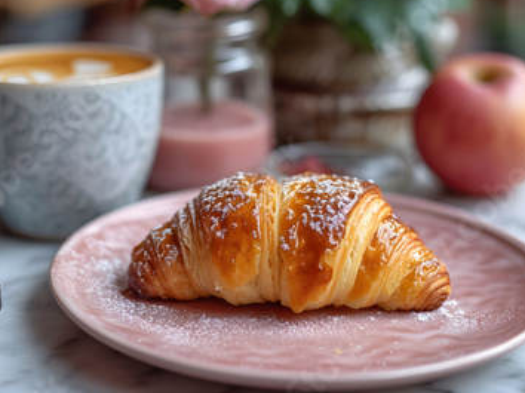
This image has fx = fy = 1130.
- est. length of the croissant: 13 centimeters.
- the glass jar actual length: 9 centimeters.
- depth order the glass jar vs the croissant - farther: The glass jar.
